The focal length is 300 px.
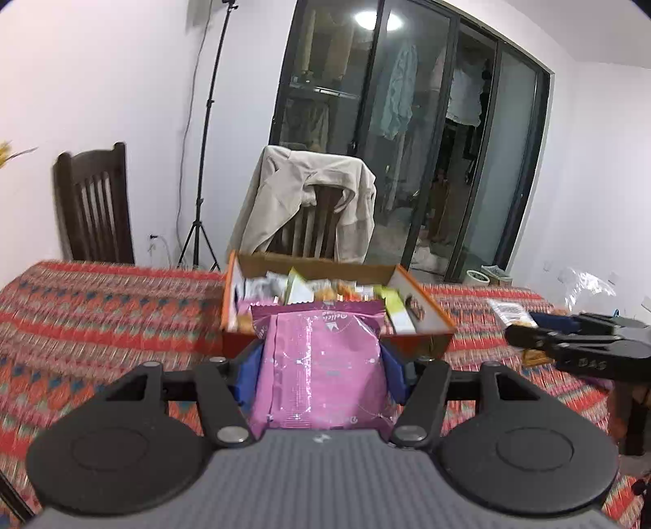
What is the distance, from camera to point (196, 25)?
114.5cm

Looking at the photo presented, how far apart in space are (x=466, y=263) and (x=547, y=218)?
3.066 feet

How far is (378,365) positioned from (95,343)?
40.4cm

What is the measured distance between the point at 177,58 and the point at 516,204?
279.9 centimetres

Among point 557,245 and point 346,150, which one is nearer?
point 346,150

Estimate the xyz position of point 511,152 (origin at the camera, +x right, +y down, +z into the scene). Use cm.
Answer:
(164.0, -103.4, 213.2)

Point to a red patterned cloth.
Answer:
(101, 318)

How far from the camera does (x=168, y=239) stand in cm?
154.5

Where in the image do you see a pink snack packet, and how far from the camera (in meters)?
(322, 366), 0.124 meters

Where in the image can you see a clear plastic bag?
(586, 285)

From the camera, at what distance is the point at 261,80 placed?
1493mm

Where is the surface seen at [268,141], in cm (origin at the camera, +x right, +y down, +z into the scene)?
(-33.1, -78.3, 170.0)

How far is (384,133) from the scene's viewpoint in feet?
7.157

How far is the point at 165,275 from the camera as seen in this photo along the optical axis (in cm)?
53.7

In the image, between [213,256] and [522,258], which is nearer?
[213,256]

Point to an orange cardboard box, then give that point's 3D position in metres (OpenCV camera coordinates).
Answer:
(423, 345), at (0.143, 0.106, 0.408)

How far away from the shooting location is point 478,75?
2.301 meters

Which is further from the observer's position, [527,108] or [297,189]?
[527,108]

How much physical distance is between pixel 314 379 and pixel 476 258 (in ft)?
9.249

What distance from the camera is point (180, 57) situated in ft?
3.608

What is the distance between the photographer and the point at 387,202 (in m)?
2.283
